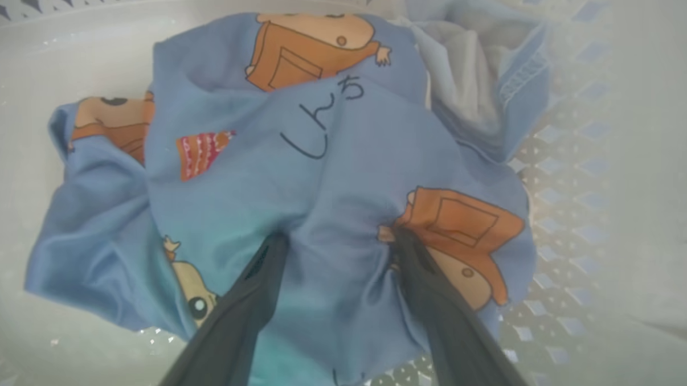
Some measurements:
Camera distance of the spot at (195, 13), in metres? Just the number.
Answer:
0.128
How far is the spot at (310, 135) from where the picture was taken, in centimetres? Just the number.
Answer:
8.9
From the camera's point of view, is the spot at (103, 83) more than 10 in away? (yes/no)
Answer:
No.
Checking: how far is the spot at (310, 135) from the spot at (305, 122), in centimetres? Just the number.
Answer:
0.4
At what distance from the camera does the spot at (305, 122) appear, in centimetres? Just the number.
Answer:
8.9
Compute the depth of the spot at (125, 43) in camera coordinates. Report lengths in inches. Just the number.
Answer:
5.0
